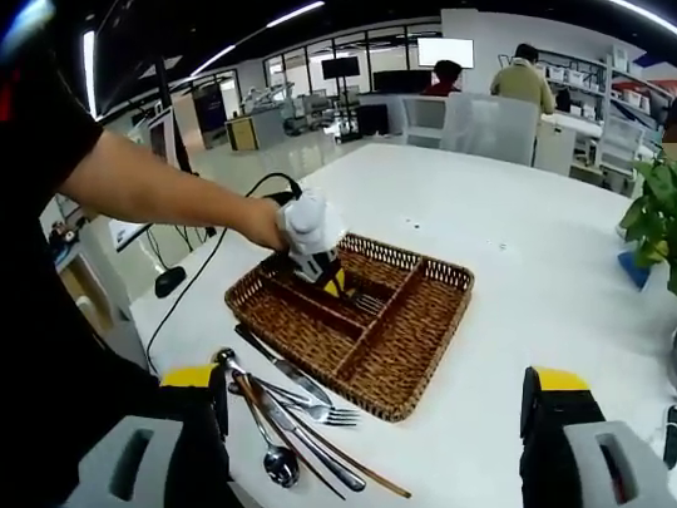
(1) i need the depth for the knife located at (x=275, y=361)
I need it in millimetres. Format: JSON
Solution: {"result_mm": 372}
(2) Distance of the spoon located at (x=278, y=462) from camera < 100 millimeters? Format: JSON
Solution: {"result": false}
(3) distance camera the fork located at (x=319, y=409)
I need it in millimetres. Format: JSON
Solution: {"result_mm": 306}
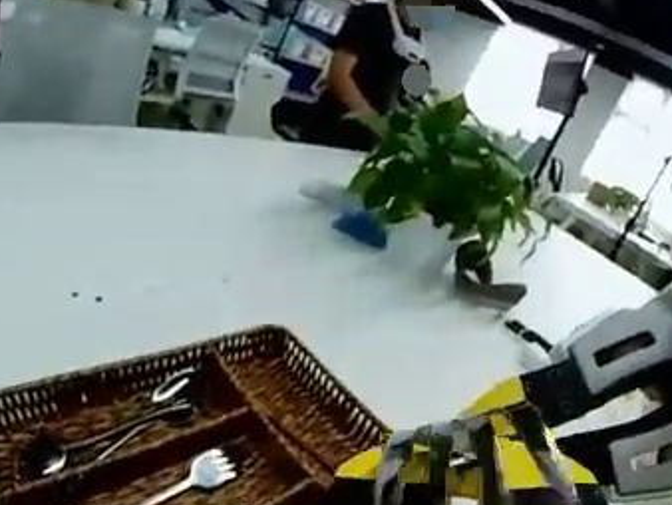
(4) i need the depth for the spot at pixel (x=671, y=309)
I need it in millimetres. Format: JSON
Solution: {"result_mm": 123}
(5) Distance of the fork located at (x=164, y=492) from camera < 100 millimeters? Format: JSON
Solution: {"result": false}
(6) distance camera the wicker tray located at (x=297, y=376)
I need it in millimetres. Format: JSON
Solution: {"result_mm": 450}
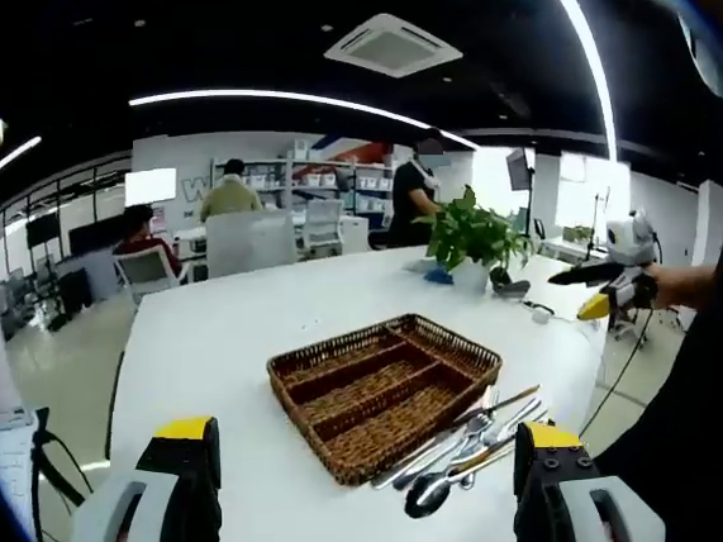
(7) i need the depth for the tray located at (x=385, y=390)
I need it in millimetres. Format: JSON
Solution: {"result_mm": 367}
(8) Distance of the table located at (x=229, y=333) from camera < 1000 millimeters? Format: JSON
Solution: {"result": true}
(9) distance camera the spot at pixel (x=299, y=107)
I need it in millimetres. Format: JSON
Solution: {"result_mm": 4556}
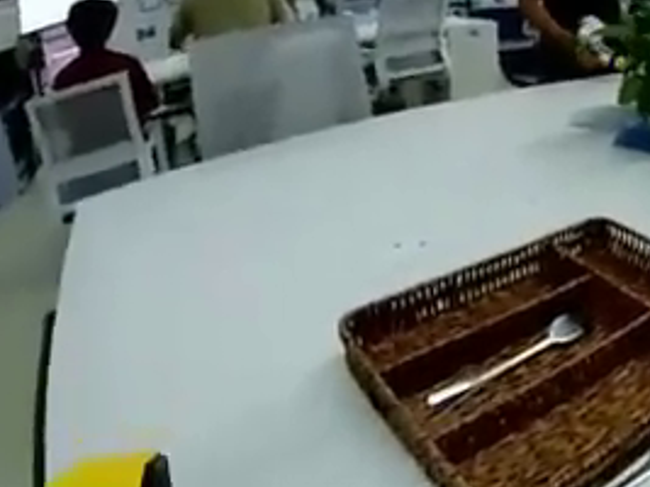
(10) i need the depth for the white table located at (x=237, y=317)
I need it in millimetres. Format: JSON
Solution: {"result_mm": 597}
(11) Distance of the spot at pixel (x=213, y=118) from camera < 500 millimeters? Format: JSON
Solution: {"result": false}
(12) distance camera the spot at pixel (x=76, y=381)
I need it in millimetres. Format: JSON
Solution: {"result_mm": 531}
